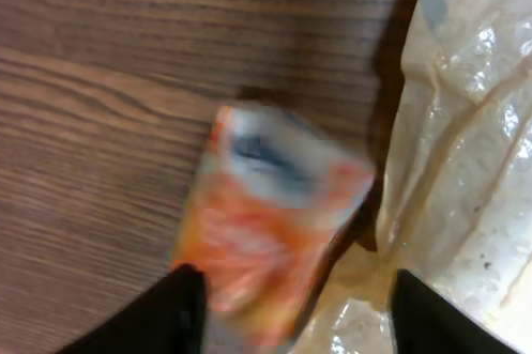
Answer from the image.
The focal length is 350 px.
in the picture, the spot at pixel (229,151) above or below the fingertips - above
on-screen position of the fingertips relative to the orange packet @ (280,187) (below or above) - below
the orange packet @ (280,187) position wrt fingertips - 0.4 cm left, 1.8 cm up, 2.3 cm forward
